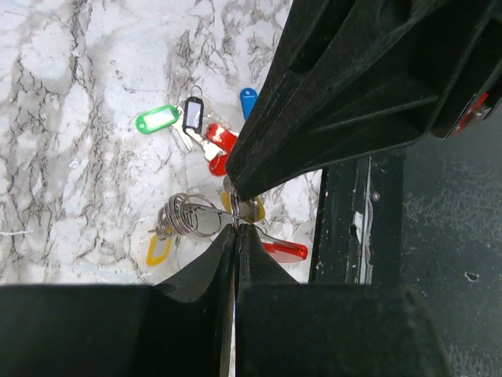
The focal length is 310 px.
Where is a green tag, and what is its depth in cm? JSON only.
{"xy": [165, 115], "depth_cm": 33.8}
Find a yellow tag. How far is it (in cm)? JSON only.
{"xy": [159, 247], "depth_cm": 31.1}
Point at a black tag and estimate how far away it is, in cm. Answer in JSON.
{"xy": [194, 105], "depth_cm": 35.1}
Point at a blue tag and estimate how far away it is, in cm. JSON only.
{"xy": [248, 93], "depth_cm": 38.0}
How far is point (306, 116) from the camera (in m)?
0.096
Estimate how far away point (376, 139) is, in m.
0.123
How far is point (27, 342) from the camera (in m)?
0.030
